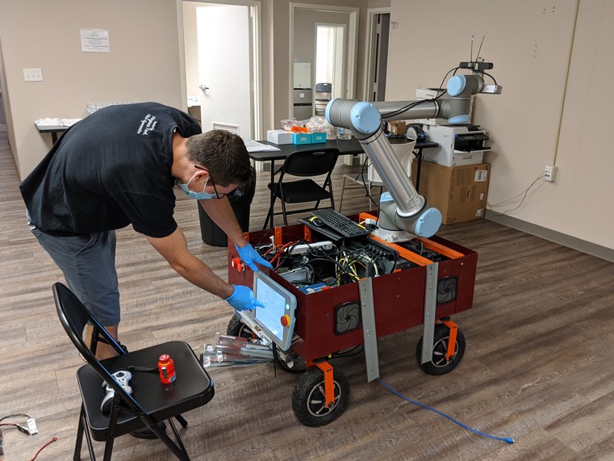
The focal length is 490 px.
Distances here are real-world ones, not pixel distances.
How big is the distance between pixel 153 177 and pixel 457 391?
1.73 m

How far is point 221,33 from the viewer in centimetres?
643

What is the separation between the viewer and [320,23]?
678cm

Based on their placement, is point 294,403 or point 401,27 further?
point 401,27

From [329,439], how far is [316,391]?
0.65 ft

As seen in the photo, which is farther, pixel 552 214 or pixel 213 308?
pixel 552 214

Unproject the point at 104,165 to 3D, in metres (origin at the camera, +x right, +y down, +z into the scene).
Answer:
(-0.66, -0.21, 1.59)

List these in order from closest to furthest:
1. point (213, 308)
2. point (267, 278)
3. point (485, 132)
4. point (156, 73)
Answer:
point (267, 278), point (213, 308), point (485, 132), point (156, 73)

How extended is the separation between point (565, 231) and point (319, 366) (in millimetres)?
3150

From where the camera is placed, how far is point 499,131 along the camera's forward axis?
4682 millimetres

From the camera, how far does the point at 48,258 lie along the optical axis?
3754 millimetres

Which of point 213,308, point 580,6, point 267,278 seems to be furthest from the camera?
point 580,6

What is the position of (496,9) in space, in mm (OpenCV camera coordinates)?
(1726, -2012, 4491)

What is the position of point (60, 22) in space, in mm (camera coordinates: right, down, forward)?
(-2579, -2174, 5126)

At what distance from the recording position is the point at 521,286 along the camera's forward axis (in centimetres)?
347

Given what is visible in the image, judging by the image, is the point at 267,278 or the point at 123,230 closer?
the point at 267,278

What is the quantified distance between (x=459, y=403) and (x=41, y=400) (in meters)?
1.92

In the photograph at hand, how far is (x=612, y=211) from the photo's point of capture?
12.8 ft

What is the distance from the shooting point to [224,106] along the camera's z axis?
6.68 m

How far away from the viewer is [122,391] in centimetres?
148

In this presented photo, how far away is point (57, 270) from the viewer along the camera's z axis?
359cm

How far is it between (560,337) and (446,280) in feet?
3.57

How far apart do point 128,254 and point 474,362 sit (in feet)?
8.83
